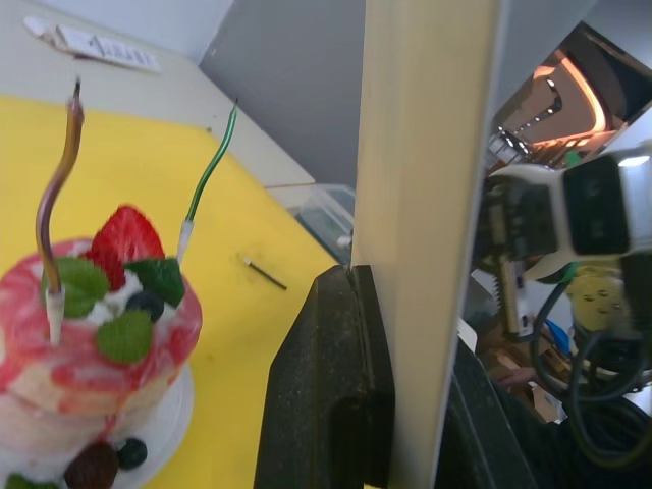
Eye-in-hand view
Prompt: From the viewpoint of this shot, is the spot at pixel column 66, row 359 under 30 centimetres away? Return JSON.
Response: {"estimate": true}

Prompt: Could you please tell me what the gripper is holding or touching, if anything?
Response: A long, flat, cream-coloured object

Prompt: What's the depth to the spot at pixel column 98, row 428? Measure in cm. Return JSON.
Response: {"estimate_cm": 16.7}

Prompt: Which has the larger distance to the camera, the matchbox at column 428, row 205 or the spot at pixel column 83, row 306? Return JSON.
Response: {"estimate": "spot at pixel column 83, row 306"}

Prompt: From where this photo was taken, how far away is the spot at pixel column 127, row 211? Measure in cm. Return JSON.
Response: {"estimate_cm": 18.9}

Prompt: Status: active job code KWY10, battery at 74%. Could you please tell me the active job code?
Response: The active job code is KWY10.

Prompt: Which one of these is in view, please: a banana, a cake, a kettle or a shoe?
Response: Cake

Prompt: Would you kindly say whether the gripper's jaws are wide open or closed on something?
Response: Closed on something

